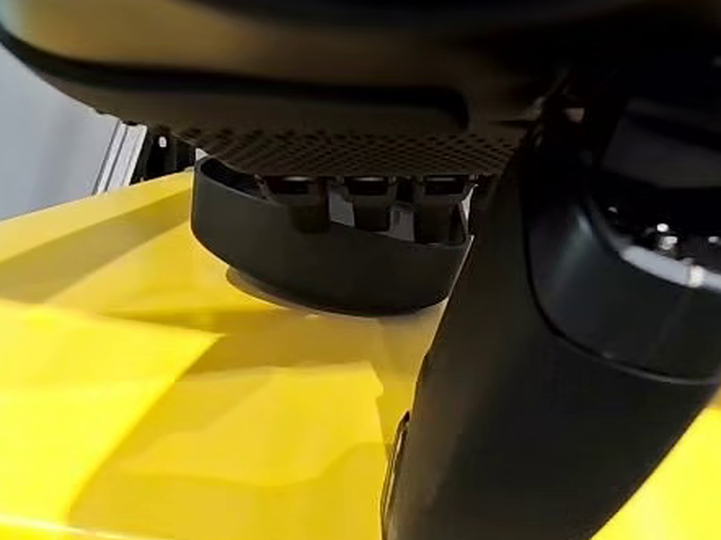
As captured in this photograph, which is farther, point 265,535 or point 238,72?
point 265,535

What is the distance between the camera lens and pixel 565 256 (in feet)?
0.167

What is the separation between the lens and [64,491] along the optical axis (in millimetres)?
131

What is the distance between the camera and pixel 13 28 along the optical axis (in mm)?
65

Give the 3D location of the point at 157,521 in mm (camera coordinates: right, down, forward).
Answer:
(-48, 60, 124)

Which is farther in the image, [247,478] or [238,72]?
[247,478]

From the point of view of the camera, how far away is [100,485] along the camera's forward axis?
0.133 metres

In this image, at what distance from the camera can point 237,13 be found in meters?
0.052

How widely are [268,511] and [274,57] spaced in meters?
0.110

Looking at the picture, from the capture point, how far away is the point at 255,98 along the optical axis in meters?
0.063

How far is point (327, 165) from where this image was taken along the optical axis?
98 millimetres

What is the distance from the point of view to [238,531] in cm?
12.2

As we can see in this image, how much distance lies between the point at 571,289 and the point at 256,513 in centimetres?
10.5

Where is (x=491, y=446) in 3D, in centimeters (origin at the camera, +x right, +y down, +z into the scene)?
(1.8, 2.4, 6.6)

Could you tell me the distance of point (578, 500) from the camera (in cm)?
6.5

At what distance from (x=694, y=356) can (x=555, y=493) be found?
0.027 m

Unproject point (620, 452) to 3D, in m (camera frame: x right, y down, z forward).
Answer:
(0.032, 0.023, 0.059)

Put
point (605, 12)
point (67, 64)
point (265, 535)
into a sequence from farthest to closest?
1. point (265, 535)
2. point (67, 64)
3. point (605, 12)

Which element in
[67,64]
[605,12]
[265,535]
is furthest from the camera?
[265,535]

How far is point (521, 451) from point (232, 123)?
0.060m

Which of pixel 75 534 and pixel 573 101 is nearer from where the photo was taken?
pixel 573 101

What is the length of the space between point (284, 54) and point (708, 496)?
166mm
